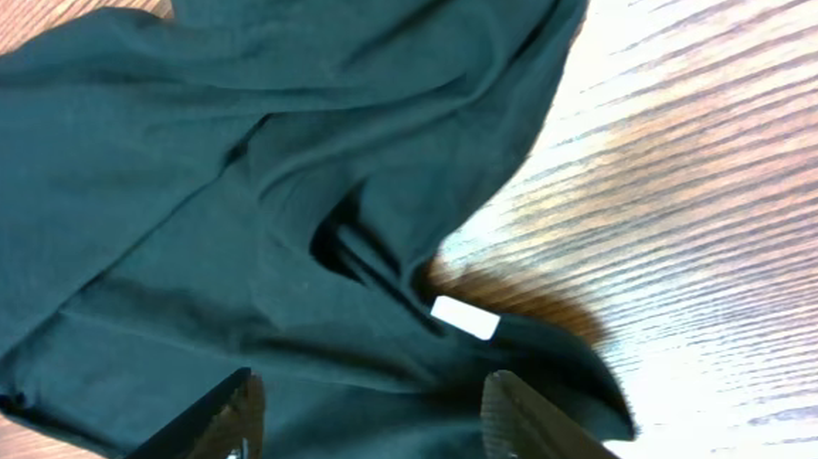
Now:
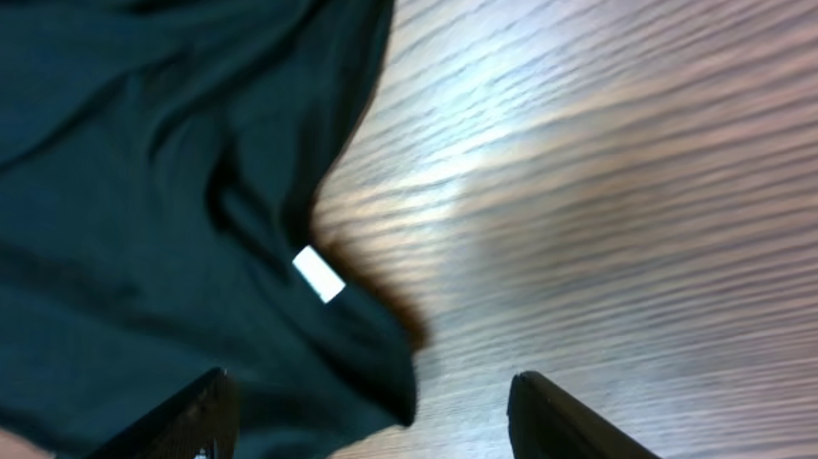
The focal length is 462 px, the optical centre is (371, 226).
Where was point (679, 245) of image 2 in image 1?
[651, 205]
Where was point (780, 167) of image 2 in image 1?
[745, 117]
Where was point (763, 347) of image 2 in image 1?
[744, 302]
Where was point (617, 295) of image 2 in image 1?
[593, 261]
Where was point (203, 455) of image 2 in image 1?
on the gripper
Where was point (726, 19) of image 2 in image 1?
out of view
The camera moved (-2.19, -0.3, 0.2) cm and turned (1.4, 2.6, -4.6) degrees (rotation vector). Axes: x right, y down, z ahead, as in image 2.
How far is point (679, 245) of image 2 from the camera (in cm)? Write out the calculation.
In image 1: (651, 205)
Lens distortion: small
Corrected for the turn = (651, 205) rotated by (-1.4, -2.6, 4.6) degrees = (623, 238)
Disparity in x = 623 - 679 = -56 px
Pixels from centre = 623 - 371 = 252 px
Depth = (focal length * move right - pixels from centre * move ahead) / disparity = (462 * (-2.19) - 252 * 0.2) / (-56) = (-1011.78 - 50.4) / (-56) = -1062.18 / (-56) = 19.0 cm
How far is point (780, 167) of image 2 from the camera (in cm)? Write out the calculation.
In image 1: (745, 117)
Lens distortion: small
Corrected for the turn = (745, 117) rotated by (-1.4, -2.6, 4.6) degrees = (717, 161)
Disparity in x = 717 - 780 = -63 px
Pixels from centre = 717 - 371 = 346 px
Depth = (focal length * move right - pixels from centre * move ahead) / disparity = (462 * (-2.19) - 346 * 0.2) / (-63) = (-1011.78 - 69.2) / (-63) = -1080.98 / (-63) = 17.2 cm
